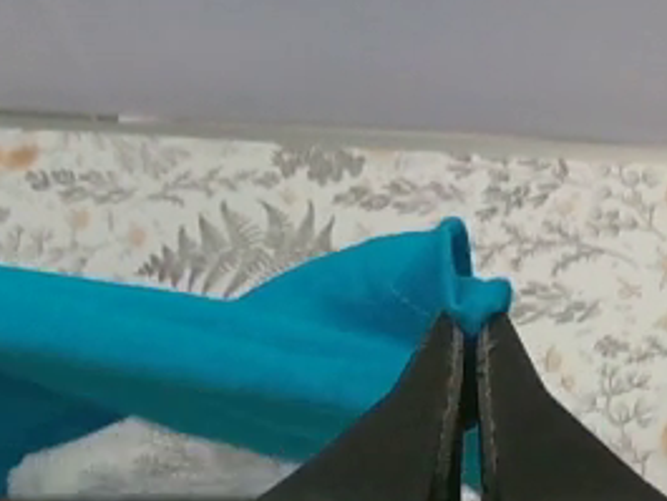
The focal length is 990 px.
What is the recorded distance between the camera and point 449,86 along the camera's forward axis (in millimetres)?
786

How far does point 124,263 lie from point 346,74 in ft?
0.75

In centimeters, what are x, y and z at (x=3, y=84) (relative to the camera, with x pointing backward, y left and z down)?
(-93.9, 29.5, -15.2)

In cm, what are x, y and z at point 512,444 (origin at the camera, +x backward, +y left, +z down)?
(-9.3, -1.7, 1.8)

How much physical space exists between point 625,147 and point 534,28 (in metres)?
0.13

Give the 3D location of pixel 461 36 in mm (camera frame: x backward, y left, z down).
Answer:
(-740, -98, -163)

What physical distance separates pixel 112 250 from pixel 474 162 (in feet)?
0.97

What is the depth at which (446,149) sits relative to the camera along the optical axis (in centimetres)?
80.2

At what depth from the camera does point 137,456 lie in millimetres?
694

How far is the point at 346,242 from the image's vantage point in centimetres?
76.6

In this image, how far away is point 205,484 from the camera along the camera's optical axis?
669 mm

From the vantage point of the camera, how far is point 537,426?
0.318 ft

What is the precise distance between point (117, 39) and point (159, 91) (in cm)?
6.1

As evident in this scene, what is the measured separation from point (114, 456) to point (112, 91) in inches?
13.76

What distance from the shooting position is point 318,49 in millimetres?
793

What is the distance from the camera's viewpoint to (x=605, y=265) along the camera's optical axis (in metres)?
0.70

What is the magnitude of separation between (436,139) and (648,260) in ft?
0.68

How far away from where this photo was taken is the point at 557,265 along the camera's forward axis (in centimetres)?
71.0
